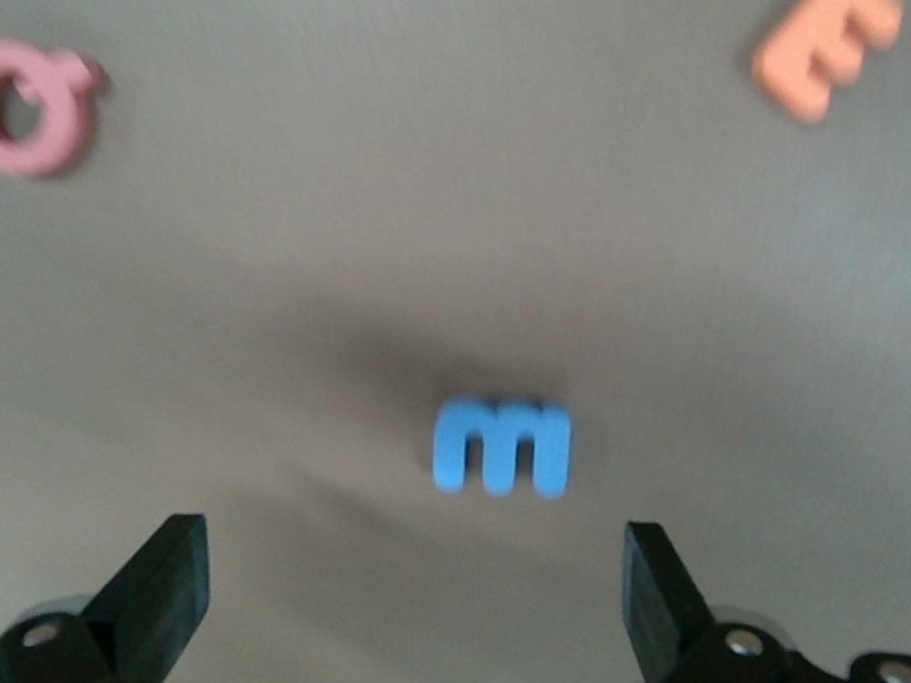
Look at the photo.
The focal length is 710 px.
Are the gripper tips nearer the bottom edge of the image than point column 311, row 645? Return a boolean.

False.

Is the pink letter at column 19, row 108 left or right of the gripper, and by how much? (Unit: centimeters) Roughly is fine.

For the pink letter at column 19, row 108: 10cm to the left.

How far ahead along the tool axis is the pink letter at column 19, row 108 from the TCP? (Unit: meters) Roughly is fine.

About 0.03m.

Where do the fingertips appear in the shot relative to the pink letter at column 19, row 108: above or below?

In the shot, the fingertips are below the pink letter at column 19, row 108.

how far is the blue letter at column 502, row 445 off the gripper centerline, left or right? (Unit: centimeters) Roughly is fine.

Roughly 2cm to the right.

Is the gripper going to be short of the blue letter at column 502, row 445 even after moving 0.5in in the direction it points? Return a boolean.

true

